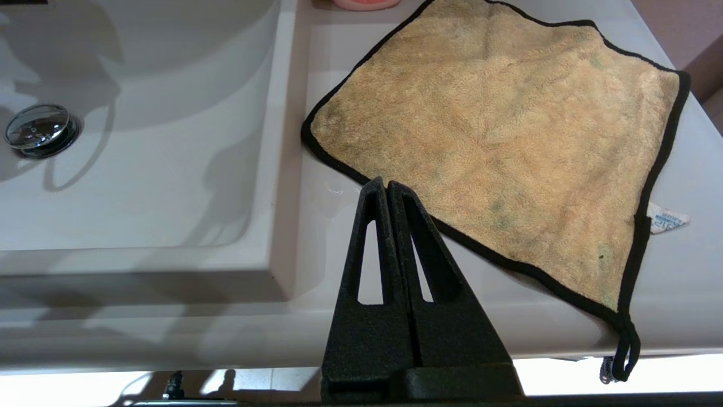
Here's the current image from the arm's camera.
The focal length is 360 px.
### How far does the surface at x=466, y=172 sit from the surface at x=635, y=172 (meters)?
About 0.138 m.

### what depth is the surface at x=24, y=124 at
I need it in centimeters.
I'd estimate 40.0 cm.

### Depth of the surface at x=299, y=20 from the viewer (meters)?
The depth is 0.359 m.

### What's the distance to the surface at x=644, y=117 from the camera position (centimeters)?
Estimated at 32.1 cm.

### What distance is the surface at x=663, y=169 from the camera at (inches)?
Close to 11.8 in.

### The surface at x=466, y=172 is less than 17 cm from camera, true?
No

